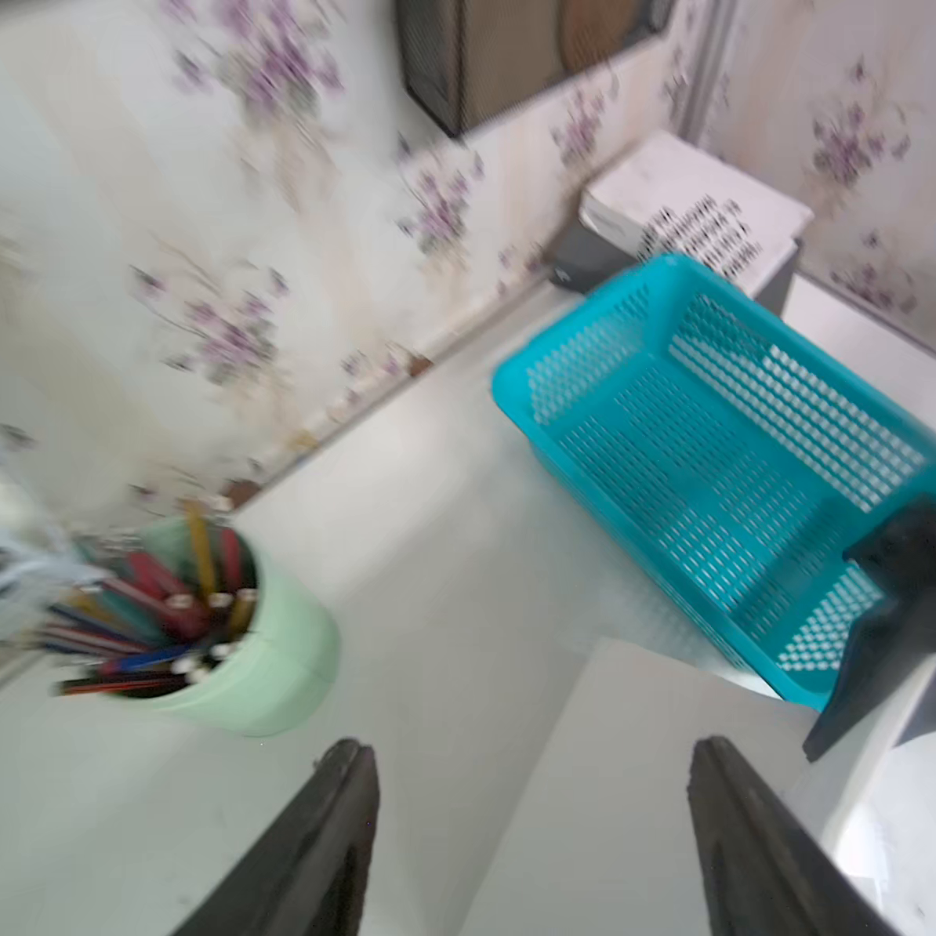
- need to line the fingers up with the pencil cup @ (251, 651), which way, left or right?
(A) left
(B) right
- A
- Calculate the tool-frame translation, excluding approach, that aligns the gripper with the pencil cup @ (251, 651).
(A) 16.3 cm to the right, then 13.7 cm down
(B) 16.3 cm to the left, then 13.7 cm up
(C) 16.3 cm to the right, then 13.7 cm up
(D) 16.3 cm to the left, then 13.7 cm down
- D
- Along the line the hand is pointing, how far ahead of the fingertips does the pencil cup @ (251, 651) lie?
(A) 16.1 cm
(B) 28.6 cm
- A
